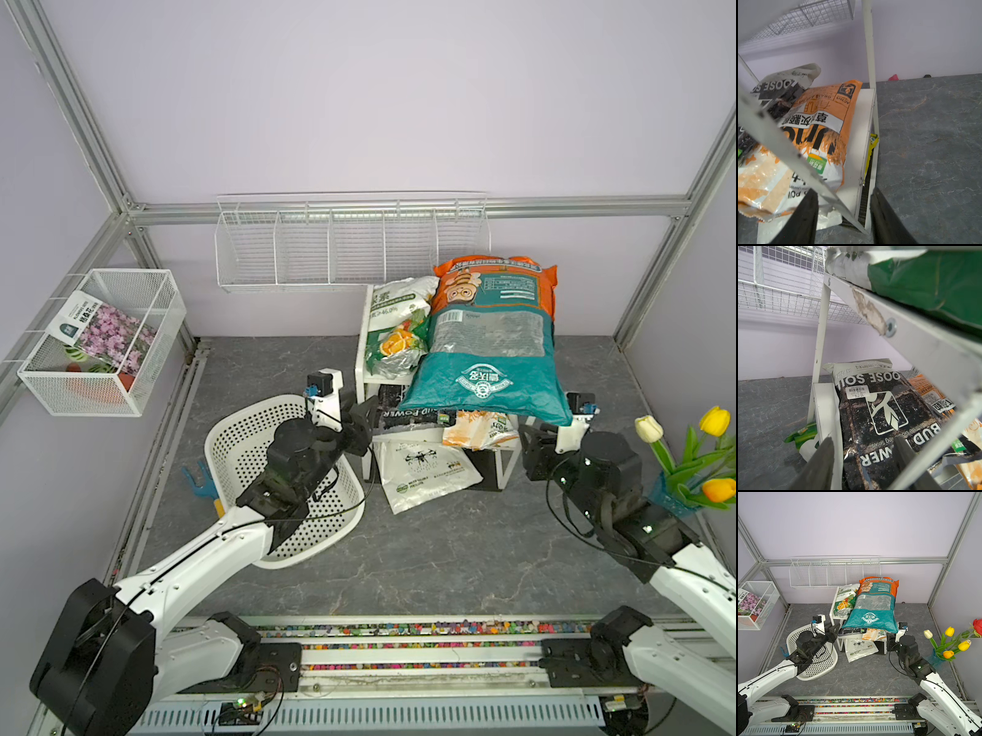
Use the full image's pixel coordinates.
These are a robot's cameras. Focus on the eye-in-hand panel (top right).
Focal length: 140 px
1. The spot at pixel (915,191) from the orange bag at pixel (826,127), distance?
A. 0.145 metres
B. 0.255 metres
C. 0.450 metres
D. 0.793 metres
B
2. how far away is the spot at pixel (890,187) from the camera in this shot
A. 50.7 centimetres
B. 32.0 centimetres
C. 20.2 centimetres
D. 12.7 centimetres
B
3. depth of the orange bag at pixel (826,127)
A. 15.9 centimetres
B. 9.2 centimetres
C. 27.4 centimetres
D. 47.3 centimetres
A
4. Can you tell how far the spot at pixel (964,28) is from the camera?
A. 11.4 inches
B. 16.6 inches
B
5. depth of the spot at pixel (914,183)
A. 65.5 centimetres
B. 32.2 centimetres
B
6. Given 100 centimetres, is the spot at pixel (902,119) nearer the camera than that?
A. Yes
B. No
A
